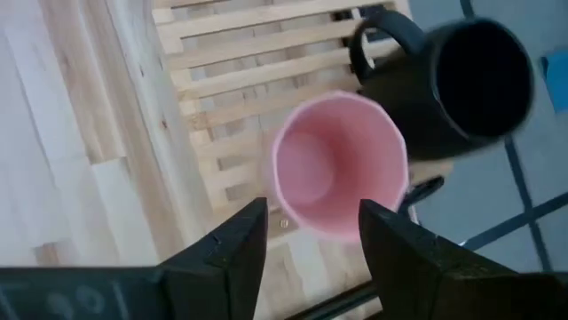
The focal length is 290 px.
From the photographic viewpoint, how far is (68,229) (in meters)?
0.365

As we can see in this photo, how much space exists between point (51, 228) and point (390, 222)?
1.438 feet

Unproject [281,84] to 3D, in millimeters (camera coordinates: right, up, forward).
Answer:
(-9, 76, 281)

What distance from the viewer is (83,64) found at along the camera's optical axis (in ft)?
1.267

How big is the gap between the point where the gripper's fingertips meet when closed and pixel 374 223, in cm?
2.5

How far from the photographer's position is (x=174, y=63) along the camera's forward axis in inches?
9.95

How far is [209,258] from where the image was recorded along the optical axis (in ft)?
0.207

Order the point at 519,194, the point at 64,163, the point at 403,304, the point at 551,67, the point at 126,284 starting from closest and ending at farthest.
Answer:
1. the point at 126,284
2. the point at 403,304
3. the point at 64,163
4. the point at 551,67
5. the point at 519,194

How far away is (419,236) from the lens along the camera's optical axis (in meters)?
0.074

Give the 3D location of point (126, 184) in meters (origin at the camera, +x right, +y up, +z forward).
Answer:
(-0.220, -0.029, 0.384)

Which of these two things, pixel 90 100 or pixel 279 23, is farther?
pixel 90 100

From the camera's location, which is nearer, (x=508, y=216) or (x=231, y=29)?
(x=231, y=29)

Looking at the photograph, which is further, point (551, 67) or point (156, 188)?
point (551, 67)

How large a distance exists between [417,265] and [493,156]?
1678 mm

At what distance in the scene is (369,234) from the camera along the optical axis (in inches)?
3.71

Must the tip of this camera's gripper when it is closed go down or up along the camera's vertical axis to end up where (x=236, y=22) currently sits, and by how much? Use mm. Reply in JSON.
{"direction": "up", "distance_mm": 149}

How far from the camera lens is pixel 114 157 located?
1.261 feet

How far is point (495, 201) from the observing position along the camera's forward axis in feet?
4.676

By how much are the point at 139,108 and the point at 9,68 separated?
0.159m

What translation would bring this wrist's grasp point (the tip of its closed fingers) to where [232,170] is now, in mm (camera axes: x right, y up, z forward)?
(-63, 12, 153)

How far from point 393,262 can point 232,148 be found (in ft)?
0.672

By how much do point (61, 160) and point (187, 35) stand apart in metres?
0.259

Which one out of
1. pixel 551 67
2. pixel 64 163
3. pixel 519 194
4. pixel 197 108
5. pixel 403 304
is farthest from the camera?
pixel 519 194

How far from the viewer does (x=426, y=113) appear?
0.189 m

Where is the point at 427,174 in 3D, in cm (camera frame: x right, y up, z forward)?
(15.0, -1.3, 31.6)

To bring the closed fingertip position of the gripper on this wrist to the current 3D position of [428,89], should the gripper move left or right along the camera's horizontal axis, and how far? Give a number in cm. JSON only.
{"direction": "right", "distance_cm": 7.7}
